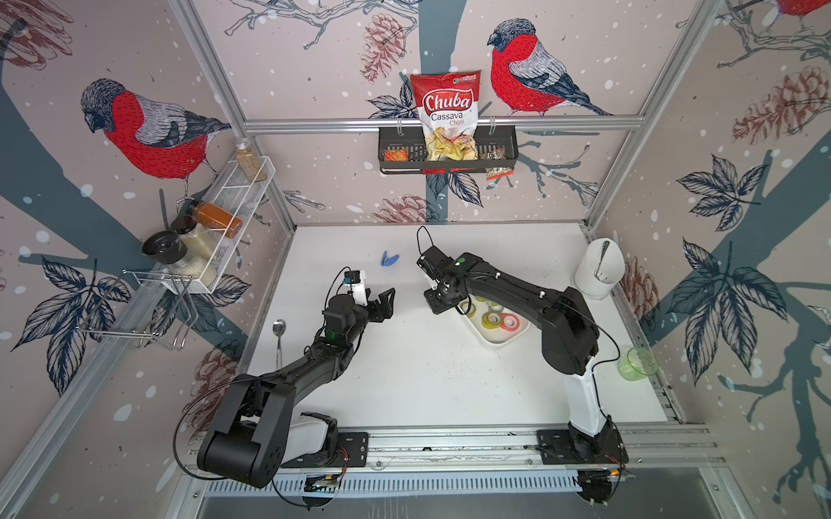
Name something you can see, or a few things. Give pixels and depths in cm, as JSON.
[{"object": "blue tape dispenser", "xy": [387, 262], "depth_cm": 108.9}, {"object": "Chuba cassava chips bag", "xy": [448, 137], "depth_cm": 87.6}, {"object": "orange sauce bottle", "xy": [211, 216], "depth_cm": 72.8}, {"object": "clear jar on rack top", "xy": [248, 158], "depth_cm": 85.4}, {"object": "white wire spice rack", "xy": [243, 185], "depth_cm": 89.6}, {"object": "spoon in holder cup", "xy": [600, 276], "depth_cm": 103.7}]
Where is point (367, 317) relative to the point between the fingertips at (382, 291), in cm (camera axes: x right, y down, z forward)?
-2.3, 5.1, -10.9
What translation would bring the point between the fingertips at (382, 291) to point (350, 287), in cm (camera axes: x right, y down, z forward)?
-6.2, -2.6, -12.2
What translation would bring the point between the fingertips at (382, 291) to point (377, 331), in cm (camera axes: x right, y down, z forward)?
-2.4, 12.9, 6.1
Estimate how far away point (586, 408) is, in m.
0.60
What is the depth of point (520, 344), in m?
0.91
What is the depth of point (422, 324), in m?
0.96
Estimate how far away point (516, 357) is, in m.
0.90
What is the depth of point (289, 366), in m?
0.55
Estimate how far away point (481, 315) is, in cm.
96.5
